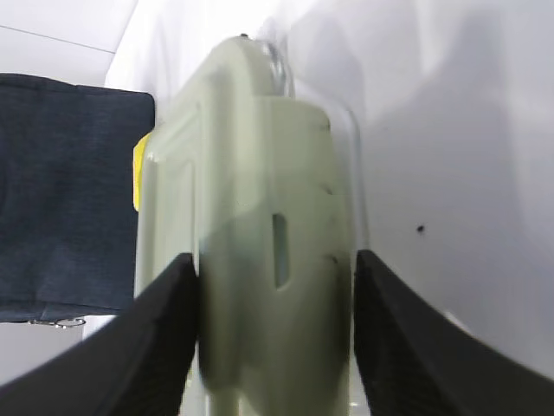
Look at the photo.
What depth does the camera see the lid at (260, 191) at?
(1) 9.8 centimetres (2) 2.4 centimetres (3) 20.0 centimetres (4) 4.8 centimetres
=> (1)
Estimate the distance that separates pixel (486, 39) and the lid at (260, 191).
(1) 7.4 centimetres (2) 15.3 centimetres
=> (1)
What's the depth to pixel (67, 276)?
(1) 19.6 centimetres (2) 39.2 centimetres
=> (2)
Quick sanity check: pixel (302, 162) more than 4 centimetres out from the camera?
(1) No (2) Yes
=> (2)
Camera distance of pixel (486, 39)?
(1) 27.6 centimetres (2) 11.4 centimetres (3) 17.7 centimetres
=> (2)
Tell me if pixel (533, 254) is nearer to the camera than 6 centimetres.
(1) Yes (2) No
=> (2)
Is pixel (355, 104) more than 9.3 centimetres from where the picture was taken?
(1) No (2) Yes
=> (2)
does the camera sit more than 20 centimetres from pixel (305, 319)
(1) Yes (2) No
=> (2)
